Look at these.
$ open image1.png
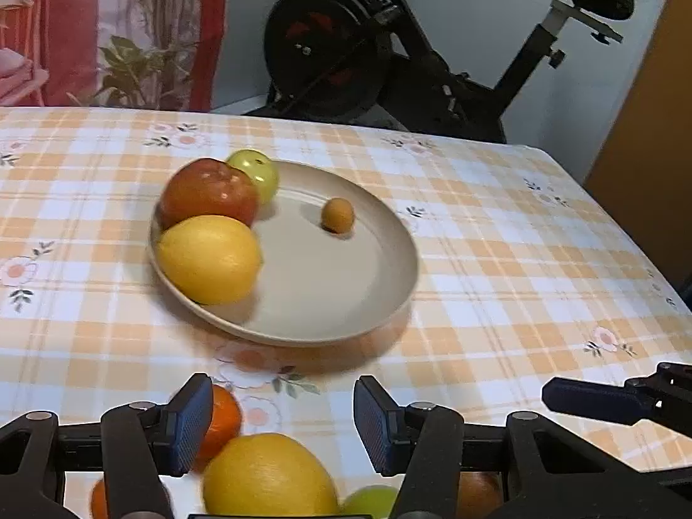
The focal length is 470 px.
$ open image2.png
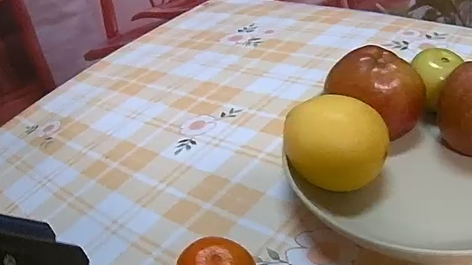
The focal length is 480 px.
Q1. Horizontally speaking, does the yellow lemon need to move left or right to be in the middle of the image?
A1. left

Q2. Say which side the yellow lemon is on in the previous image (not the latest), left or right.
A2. left

